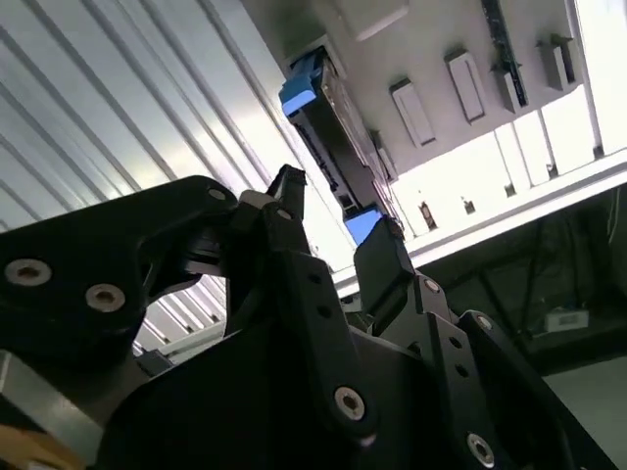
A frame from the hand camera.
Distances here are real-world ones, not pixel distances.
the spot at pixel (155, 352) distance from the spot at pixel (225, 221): 46.4 centimetres
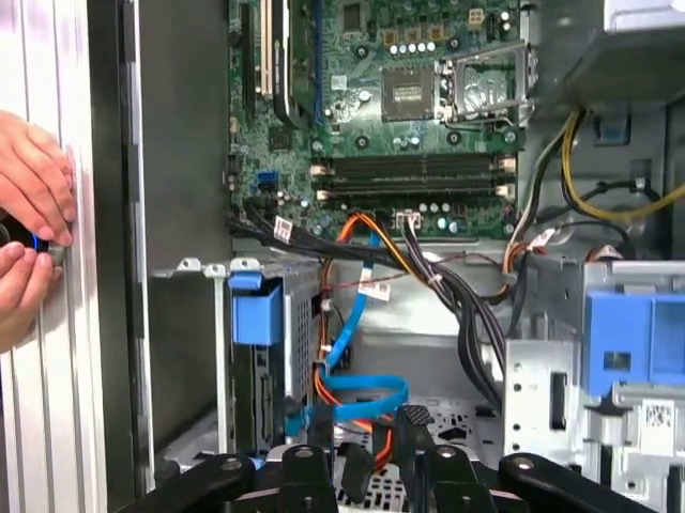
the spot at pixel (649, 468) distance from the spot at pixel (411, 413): 13.3 centimetres
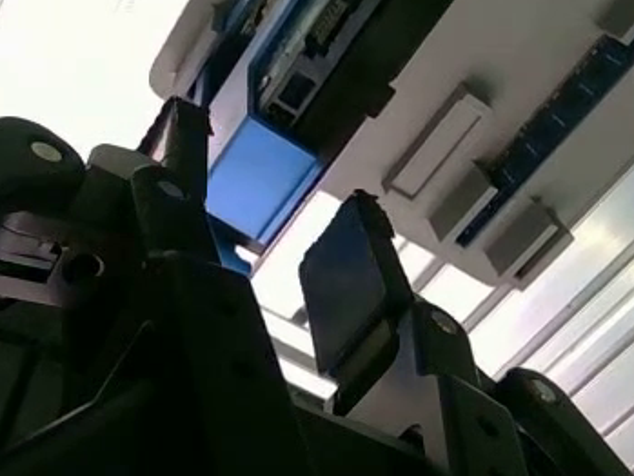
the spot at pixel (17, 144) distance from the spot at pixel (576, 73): 27.6 centimetres
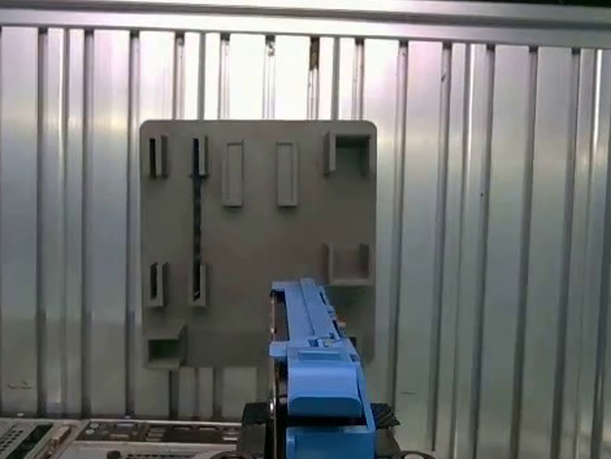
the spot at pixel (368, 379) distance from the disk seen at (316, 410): 37.0 centimetres
